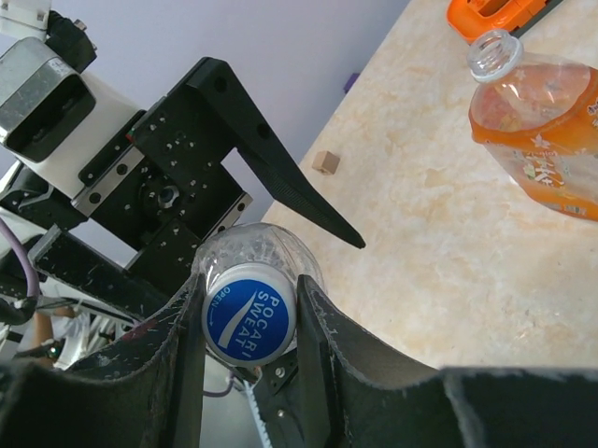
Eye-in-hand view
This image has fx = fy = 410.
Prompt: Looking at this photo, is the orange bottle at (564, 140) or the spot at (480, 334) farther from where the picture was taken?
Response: spot at (480, 334)

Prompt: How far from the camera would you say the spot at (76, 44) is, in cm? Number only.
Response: 16.0

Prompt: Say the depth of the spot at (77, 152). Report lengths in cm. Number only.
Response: 18.7

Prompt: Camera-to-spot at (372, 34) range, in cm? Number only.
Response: 81.5

